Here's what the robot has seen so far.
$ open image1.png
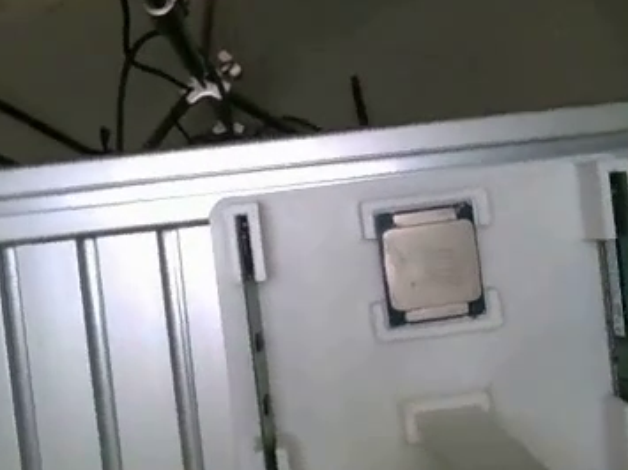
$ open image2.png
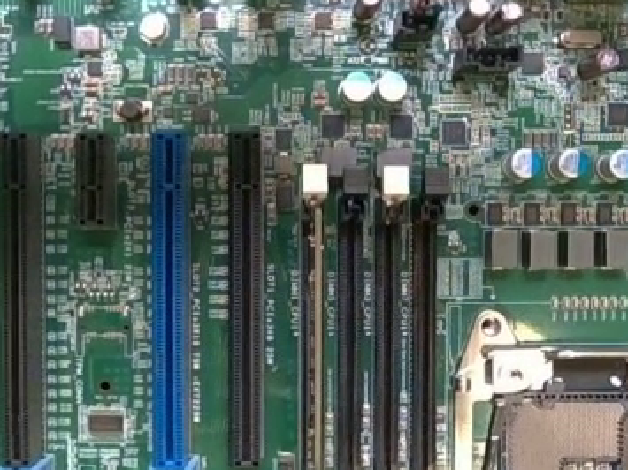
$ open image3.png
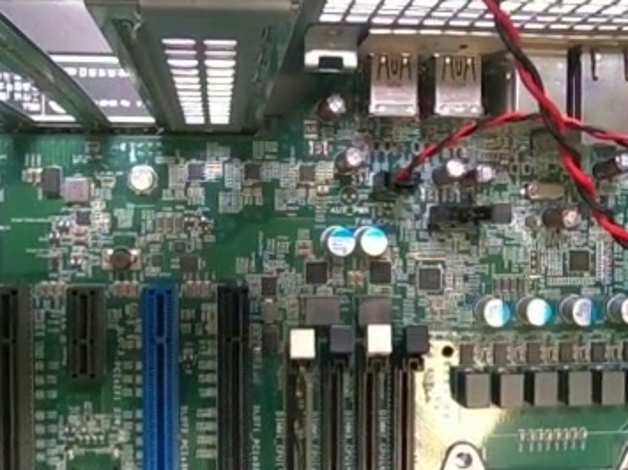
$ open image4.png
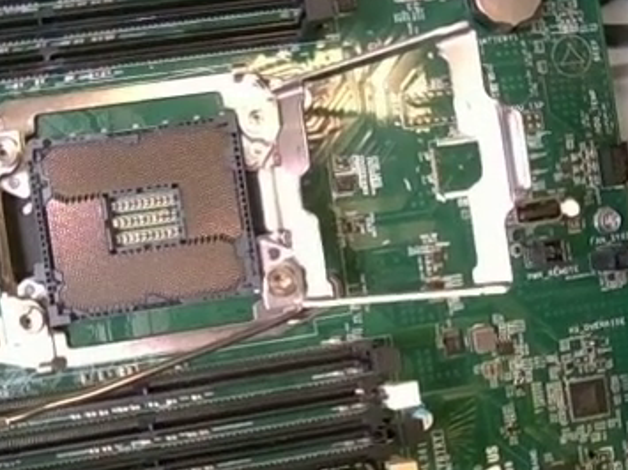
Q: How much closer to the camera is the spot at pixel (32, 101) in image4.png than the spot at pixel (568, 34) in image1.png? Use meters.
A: 1.00m
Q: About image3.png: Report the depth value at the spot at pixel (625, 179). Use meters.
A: Approximately 0.22m
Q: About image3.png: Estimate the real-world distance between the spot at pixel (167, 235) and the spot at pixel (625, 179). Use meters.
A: Approximately 0.14m
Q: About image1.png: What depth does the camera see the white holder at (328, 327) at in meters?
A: Approximately 0.32m
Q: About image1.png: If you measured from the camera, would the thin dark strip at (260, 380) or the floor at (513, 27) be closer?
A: The thin dark strip
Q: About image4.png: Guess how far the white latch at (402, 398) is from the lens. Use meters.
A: Approximately 0.19m
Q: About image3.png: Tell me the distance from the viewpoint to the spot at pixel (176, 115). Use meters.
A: Approximately 0.18m
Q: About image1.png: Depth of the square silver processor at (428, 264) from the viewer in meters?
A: Approximately 0.31m
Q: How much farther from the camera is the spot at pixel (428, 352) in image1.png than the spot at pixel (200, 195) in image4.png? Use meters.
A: 0.13m
